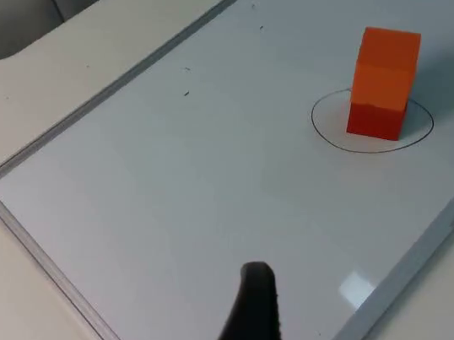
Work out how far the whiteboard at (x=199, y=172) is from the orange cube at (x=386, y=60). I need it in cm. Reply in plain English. Straight-line distance, the whiteboard at (x=199, y=172) to the orange cube at (x=386, y=60): 21.1 cm.
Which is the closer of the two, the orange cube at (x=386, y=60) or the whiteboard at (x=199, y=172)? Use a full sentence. In the depth comparison of the orange cube at (x=386, y=60) and the whiteboard at (x=199, y=172), the closer one is the orange cube.
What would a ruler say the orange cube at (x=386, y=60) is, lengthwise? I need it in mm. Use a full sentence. Judging from the image, the orange cube at (x=386, y=60) is about 109 mm long.
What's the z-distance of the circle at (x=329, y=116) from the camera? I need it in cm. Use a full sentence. Seen from the camera, the circle at (x=329, y=116) lies at a depth of 55.3 cm.
